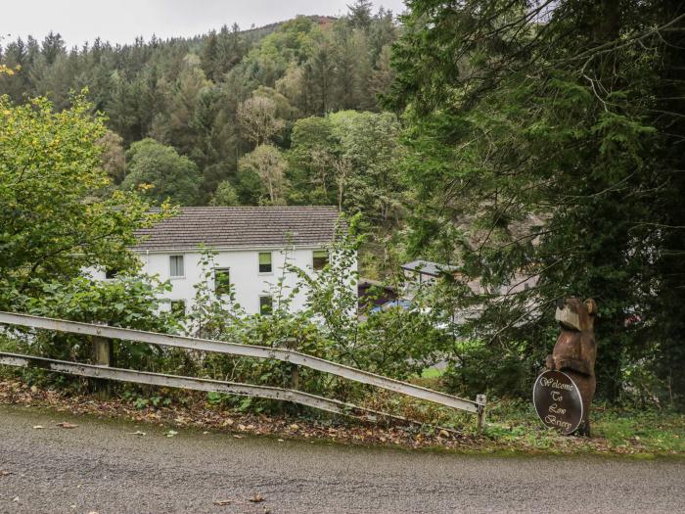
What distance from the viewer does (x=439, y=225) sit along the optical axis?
1089 centimetres

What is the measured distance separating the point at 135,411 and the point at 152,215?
772 cm

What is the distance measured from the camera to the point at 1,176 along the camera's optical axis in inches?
422

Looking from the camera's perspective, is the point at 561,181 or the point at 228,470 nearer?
the point at 228,470

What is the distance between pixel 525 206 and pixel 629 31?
11.7 ft

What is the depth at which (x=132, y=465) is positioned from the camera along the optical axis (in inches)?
214

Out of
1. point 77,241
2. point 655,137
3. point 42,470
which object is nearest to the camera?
point 42,470

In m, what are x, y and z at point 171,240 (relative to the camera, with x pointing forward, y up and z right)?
(34.97, 0.97, -9.99)

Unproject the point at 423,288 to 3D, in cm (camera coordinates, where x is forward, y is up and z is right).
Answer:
(971, -51, 131)

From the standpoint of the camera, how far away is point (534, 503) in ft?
17.9

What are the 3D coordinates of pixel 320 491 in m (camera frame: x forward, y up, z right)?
(5.24, -2.06, -0.19)

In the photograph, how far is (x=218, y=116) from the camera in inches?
3051

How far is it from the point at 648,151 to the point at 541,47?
105 inches

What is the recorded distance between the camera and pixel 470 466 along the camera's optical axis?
633cm

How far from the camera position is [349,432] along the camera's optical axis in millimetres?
7023

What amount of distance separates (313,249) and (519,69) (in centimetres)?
2688

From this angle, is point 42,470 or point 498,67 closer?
point 42,470

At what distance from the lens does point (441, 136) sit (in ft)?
33.2

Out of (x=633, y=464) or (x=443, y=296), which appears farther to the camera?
(x=443, y=296)

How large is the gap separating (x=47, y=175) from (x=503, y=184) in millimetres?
8348

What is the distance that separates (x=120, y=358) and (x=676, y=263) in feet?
30.8

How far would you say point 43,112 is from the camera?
13461 mm

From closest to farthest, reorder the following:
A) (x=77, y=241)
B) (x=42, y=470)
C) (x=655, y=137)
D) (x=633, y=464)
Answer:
(x=42, y=470) < (x=633, y=464) < (x=655, y=137) < (x=77, y=241)
